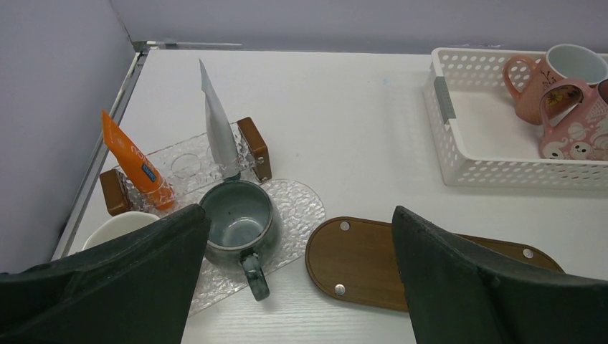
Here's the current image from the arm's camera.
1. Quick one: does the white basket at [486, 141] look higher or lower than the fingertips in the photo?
In the photo, the white basket at [486, 141] appears higher than the fingertips.
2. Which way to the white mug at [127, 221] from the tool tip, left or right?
From what I can see, left.
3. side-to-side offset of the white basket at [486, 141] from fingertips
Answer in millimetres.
That's 282 mm right.
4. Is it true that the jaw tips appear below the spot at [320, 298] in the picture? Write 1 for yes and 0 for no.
0.
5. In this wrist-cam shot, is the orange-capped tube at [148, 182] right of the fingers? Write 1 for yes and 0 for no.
0
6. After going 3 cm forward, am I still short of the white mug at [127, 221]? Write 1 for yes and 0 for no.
1
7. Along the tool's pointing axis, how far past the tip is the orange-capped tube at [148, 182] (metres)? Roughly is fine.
Around 0.13 m forward.
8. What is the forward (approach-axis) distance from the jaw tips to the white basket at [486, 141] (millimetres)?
Roughly 270 mm ahead of the tips.
